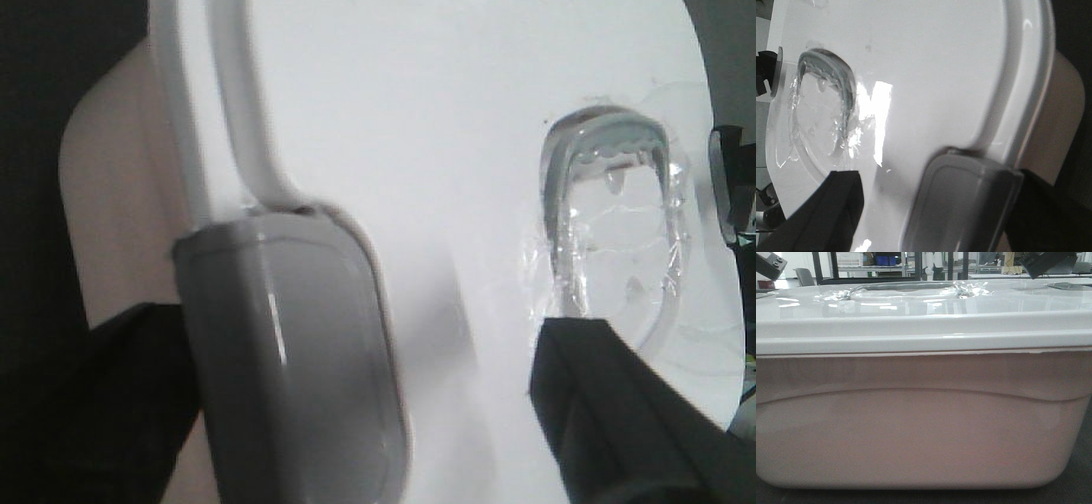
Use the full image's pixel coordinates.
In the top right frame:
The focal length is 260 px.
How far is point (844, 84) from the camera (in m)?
0.162
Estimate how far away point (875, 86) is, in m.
0.140
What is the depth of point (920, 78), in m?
0.113
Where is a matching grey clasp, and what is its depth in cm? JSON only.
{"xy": [965, 204], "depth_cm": 8.8}
